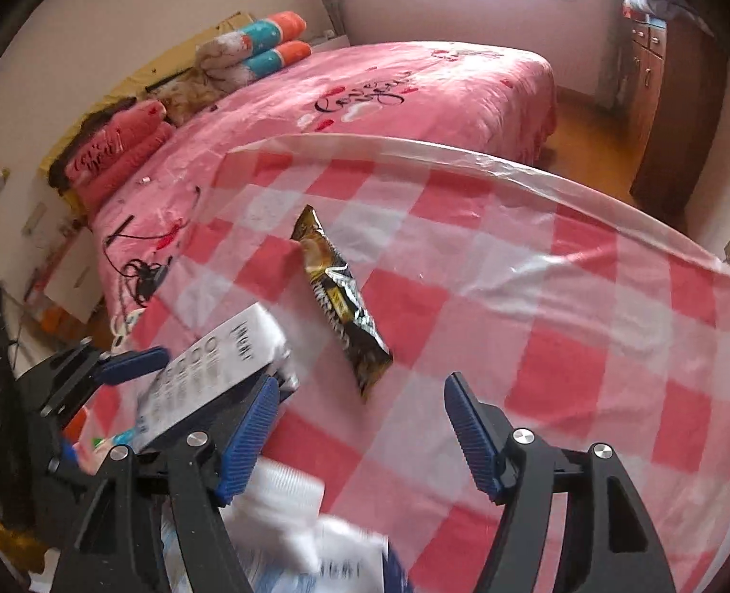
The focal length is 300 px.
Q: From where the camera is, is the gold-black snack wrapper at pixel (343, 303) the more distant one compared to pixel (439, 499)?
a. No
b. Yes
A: b. Yes
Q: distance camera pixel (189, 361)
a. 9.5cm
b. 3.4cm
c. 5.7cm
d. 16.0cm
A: d. 16.0cm
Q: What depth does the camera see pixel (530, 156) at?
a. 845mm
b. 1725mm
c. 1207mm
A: a. 845mm
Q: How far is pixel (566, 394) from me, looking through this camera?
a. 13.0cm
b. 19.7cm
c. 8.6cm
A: a. 13.0cm
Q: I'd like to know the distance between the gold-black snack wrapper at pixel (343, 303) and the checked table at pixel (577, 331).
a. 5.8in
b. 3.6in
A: a. 5.8in
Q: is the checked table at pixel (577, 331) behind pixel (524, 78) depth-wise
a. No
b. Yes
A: a. No
